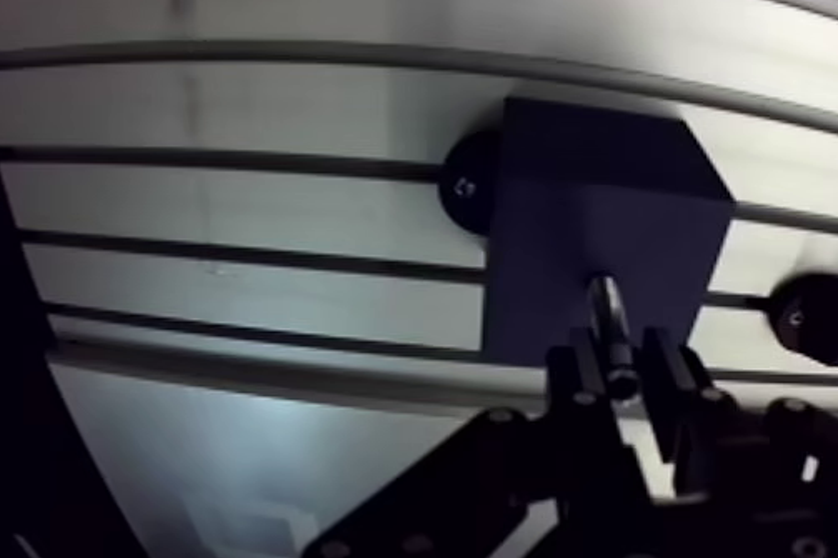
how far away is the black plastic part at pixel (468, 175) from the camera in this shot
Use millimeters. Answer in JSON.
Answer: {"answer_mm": 249}
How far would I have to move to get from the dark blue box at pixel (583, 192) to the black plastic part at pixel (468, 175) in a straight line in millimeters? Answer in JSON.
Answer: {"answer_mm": 72}
